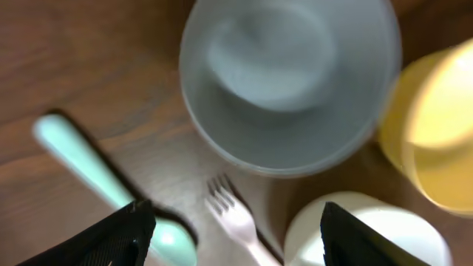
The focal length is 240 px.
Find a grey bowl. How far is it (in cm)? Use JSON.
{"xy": [284, 81], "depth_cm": 17.4}
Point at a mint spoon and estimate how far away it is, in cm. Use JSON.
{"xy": [103, 182], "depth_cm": 17.5}
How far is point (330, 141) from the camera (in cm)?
15.3
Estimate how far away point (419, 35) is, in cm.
17.5
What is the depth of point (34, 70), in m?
0.159
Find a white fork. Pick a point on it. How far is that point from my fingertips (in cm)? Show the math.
Where the fingertips would meet: at (233, 220), depth ~ 9.5 cm
White fork: at (236, 214), depth ~ 19.5 cm
Ahead = object depth - fingertip depth = 19.5 - 9.5 = 10.0 cm
Right of the fingertips ~ 0.2 cm
Down from the fingertips ~ 3.2 cm
Distance = sqrt(ahead**2 + right**2 + down**2) = sqrt(10.0**2 + 0.2**2 + 3.2**2) = 10.5 cm
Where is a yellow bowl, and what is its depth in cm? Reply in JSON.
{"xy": [436, 140], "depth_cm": 19.7}
